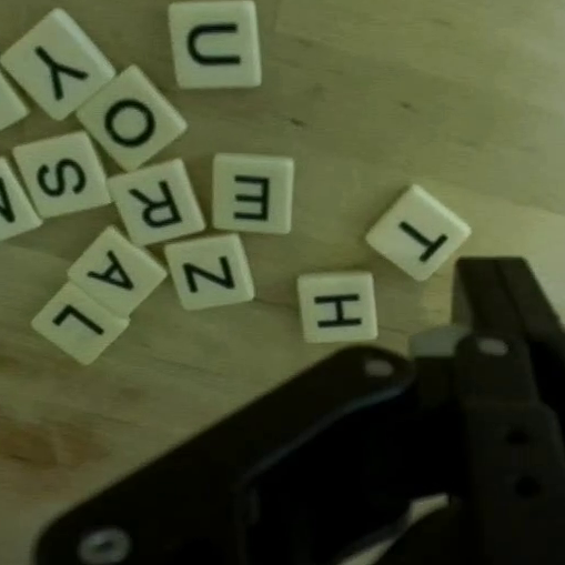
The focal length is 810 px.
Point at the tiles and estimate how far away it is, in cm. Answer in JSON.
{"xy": [158, 201], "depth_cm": 19.3}
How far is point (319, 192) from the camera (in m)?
0.196
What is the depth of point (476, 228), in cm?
19.9
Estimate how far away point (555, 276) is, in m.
0.203
